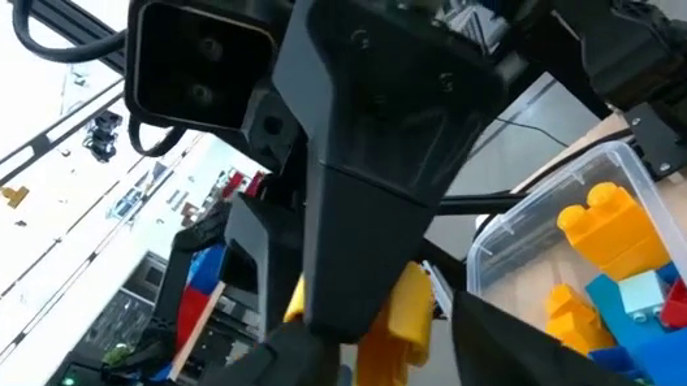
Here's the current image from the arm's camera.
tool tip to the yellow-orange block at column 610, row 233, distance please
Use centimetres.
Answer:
approx. 34.7 cm
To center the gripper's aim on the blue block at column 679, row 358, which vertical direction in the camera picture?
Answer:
down
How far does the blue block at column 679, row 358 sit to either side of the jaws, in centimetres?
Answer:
right 22.9 cm
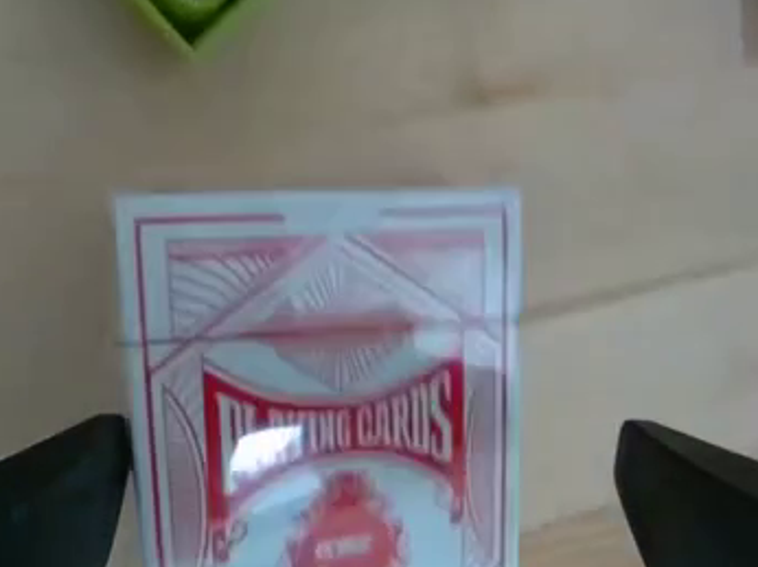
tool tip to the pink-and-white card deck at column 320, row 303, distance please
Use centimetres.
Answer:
approx. 2.5 cm
